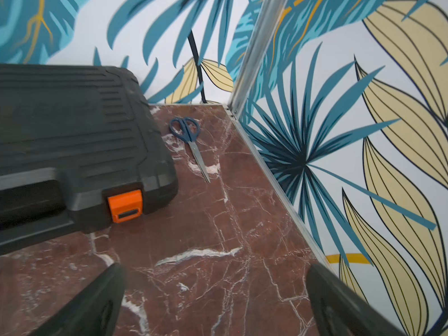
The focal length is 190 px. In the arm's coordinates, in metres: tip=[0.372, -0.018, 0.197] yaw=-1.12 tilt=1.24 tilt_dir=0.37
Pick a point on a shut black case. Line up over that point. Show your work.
Shut black case: pixel (37, 128)
Where the gripper would land: (175, 323)
Gap right in the image ≈ -0.208 m
Gap up in the image ≈ 0.162 m
Image right, in the arm's axes = (cos(yaw), sin(yaw)) = (cos(-1.12), sin(-1.12)) = (0.436, -0.900)
Image up, in the arm's axes = (-sin(yaw), cos(yaw)) = (0.900, 0.436)
Move = gap right × image right + gap up × image up = -0.208 × (0.436, -0.900) + 0.162 × (0.900, 0.436) = (0.055, 0.258) m
Target = tip + move = (0.372, -0.018) + (0.055, 0.258) = (0.427, 0.240) m
Distance to move = √(0.055² + 0.258²) = 0.264 m
Lined up before the move (within 0.02 m)? 0.264 ≥ 0.02, so no
